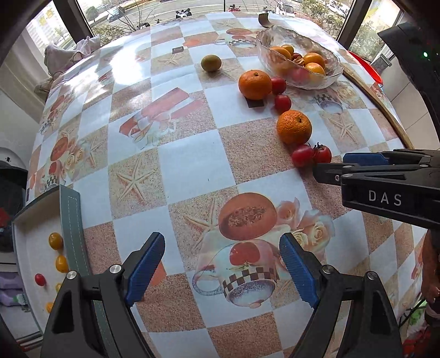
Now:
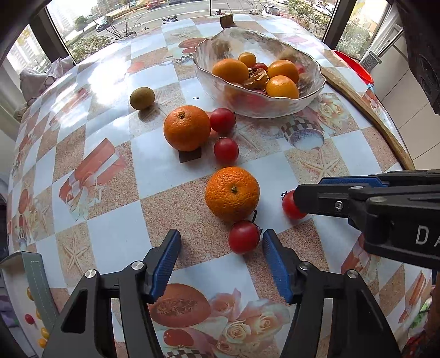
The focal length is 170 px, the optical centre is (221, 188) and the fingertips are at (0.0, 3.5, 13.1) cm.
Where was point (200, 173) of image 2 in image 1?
[265, 115]
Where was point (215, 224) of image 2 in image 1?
[279, 148]
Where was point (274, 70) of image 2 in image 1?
[308, 59]
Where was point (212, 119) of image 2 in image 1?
[273, 82]
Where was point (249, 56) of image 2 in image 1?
[289, 47]
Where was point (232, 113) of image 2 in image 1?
[284, 81]
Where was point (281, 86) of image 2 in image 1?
[315, 69]
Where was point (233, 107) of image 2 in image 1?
[284, 78]
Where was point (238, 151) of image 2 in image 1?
[290, 105]
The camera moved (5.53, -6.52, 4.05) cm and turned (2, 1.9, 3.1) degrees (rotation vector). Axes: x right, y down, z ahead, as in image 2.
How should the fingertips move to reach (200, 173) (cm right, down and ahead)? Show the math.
Match in image 1: (265, 115)
Lens distortion: too large to triangulate
Depth ≈ 13.7 cm
Right of the camera = (x - centre x) × depth / focal length = (200 - 221) × 13.7 / 170 = -1.7 cm
Down from the camera = (y - centre y) × depth / focal length = (173 - 188) × 13.7 / 170 = -1.2 cm
Offset = (right, down, depth) - fingertips = (-1.7, -1.2, 13.7) - (0.0, 3.5, 13.1) = (-1.7, -4.7, 0.6) cm
Is that point where the fingertips would close? no
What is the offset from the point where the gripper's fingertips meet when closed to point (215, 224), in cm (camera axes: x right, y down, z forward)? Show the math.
Match in image 1: (279, 148)
Lens distortion: small
Without the rotation = (279, 148) rotated by (-2, -1.9, -3.1) degrees = (270, 152)
Disparity in y = 152 - 224 = -72 px
Pixels from centre = 152 - 188 = -36 px
Depth = (focal length × move down - pixels from centre × move ahead) / disparity = (170 × (-6.52) - (-36) × 4.05) / (-72) = (-1108.4 - (-145.8)) / (-72) = -962.6 / (-72) = 13.4 cm
Right of the camera = (x - centre x) × depth / focal length = (215 - 221) × 13.4 / 170 = -0.5 cm
Down from the camera = (y - centre y) × depth / focal length = (224 - 188) × 13.4 / 170 = 2.8 cm
Offset = (right, down, depth) - fingertips = (-0.5, 2.8, 13.4) - (0.0, 3.5, 13.1) = (-0.5, -0.7, 0.3) cm
Is that point where the fingertips would close? yes
